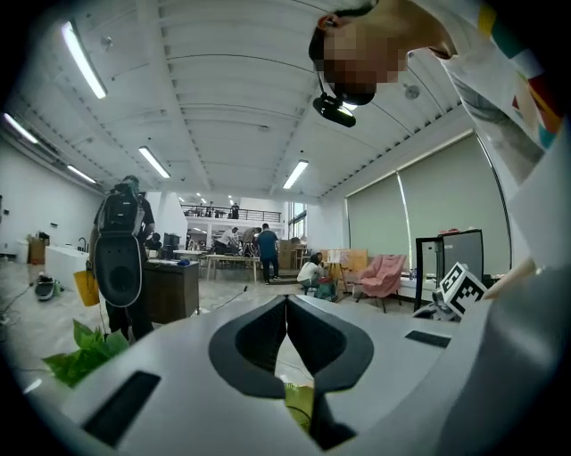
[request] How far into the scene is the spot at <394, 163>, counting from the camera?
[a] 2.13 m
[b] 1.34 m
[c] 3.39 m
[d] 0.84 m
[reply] [a]
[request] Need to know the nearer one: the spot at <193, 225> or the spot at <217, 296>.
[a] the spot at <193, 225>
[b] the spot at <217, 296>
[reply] [b]
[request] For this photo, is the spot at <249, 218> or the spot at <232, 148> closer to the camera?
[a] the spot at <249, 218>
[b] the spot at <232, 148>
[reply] [b]
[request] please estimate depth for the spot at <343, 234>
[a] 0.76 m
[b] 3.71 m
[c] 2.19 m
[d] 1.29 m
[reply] [b]
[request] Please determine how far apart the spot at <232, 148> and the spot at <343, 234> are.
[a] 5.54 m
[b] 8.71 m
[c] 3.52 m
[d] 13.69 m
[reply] [c]
